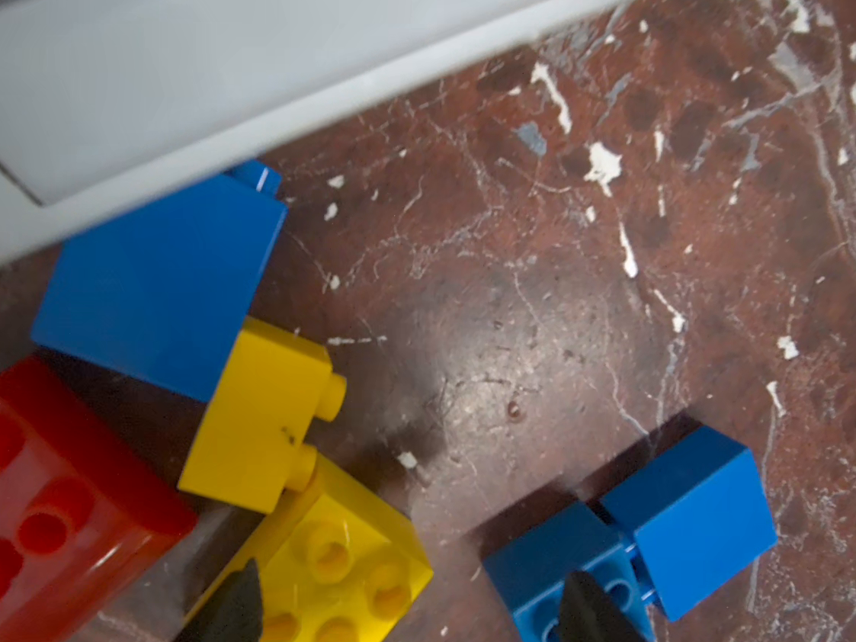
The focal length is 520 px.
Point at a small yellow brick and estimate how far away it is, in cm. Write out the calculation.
Pixel: (260, 415)
Edge pixels: (211, 400), (304, 440)
Apparent size = √((304 − 211)² + (440 − 400)²) = 101 px
Real size ≈ 1.9 cm
Depth = focal length × real size ÷ apparent size = 520 × 1.9 ÷ 101 = 9.8 cm
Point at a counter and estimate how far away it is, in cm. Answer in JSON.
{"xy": [710, 249], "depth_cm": 13.9}
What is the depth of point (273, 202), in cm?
9.4
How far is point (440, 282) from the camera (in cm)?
12.2
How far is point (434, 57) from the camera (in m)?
0.079
